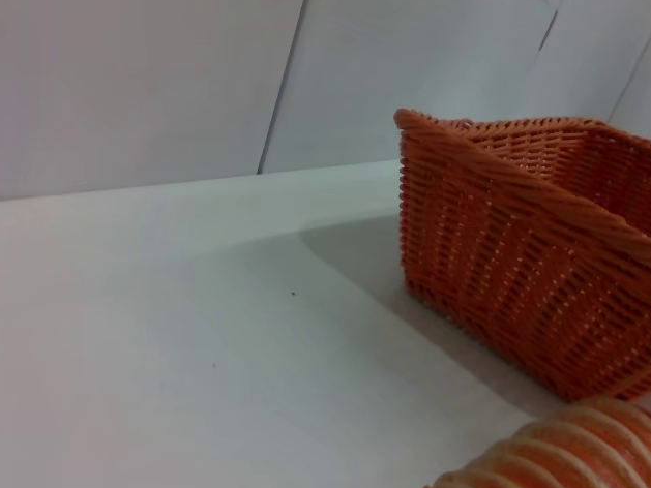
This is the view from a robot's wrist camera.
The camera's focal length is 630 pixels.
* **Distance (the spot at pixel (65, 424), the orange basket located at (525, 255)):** 230 millimeters
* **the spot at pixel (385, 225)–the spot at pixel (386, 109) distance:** 129 millimeters
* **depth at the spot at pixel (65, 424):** 250 millimeters
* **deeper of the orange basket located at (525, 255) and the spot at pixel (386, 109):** the spot at pixel (386, 109)
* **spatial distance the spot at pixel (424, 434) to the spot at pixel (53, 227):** 235 millimeters
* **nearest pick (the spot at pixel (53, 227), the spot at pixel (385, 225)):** the spot at pixel (53, 227)
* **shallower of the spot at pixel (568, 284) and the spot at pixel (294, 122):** the spot at pixel (568, 284)
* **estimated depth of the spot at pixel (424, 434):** 307 millimeters
